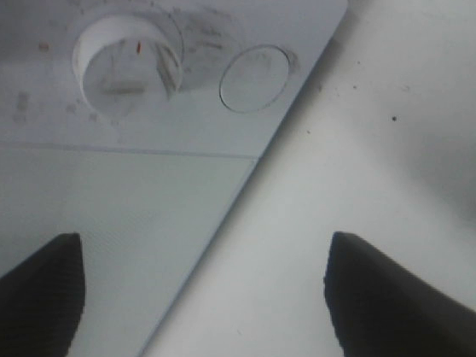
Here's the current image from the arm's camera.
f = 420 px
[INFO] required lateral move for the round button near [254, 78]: right
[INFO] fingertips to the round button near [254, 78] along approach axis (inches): 3.5
